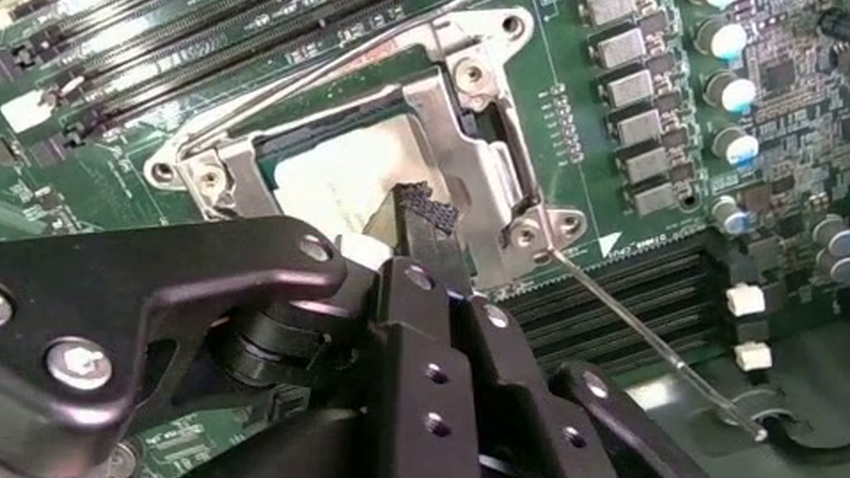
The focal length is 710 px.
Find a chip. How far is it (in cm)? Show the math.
Pixel: (621, 47)
Edge pixels: (597, 58), (644, 41)
Apparent span = sqrt((644 - 597)**2 + (58 - 41)**2) = 50 px
True span ~ 1.1 cm
Distance from the camera = focal length * true span / apparent span = 710 * 1.1 / 50 = 15.6 cm
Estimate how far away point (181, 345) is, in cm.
9.9
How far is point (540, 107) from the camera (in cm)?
17.5
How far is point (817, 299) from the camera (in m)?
0.205
